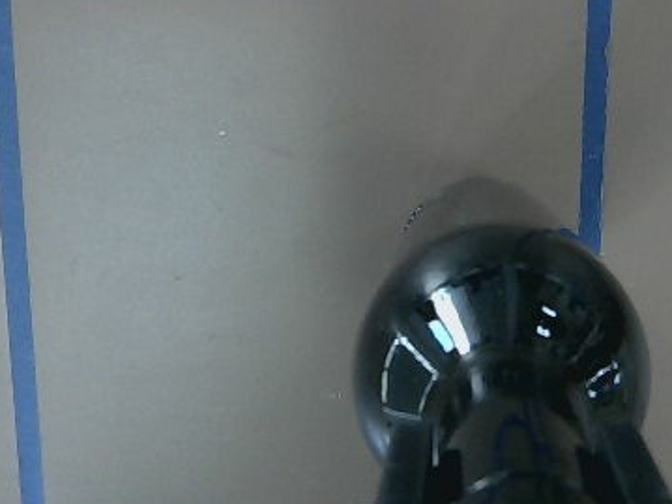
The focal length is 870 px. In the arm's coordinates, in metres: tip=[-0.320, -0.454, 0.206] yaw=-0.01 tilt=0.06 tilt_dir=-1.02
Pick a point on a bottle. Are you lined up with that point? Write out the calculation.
Bottle: pixel (502, 321)
Going straight down, the gripper lands at: (458, 225)
Offset right in the picture ~ 0.002 m
Offset up in the picture ~ 0.017 m, ignoring height (the point only appears below the landing spot because of the viewpoint)
Picture right, in the arm's axes = (cos(yaw), sin(yaw)) = (cos(-0.01), sin(-0.01)) = (1.000, -0.010)
Picture up, in the arm's axes = (-sin(yaw), cos(yaw)) = (0.010, 1.000)
Move = offset right * picture right + offset up * picture up = 0.002 * (1.000, -0.010) + 0.017 * (0.010, 1.000) = (0.002, 0.017) m
New position = tip + move = (-0.320, -0.454) + (0.002, 0.017) = (-0.318, -0.437) m
Distance to move = sqrt(0.002**2 + 0.017**2) = 0.017 m
Lined up (within 0.02 m)? 0.017 < 0.02, so yes
